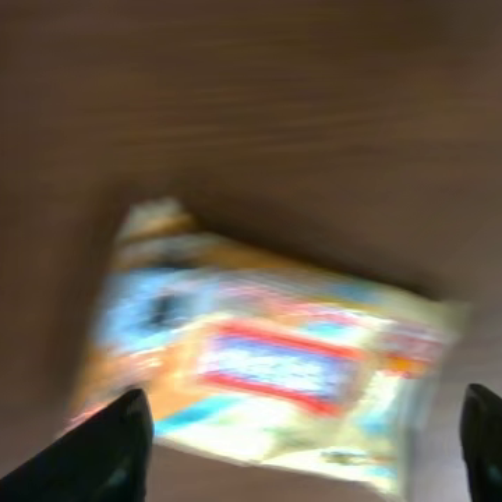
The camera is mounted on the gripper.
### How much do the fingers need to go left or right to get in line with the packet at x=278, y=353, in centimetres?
Left by 1.7cm.

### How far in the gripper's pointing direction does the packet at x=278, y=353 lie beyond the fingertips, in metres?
0.132m.

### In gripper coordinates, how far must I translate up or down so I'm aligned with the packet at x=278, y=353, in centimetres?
Down by 9.1cm.

